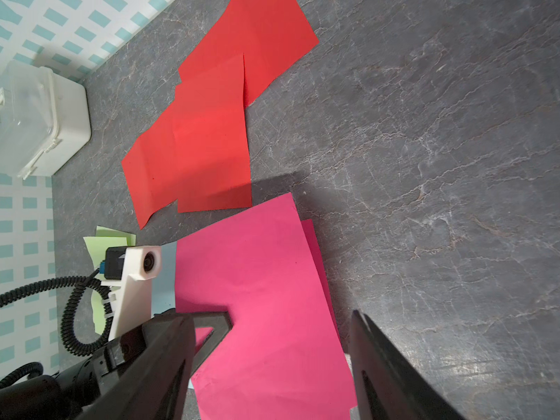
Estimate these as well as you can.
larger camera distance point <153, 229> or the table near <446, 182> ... Point <153, 229>
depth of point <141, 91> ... 44.3 cm
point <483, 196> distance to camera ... 22.0 cm
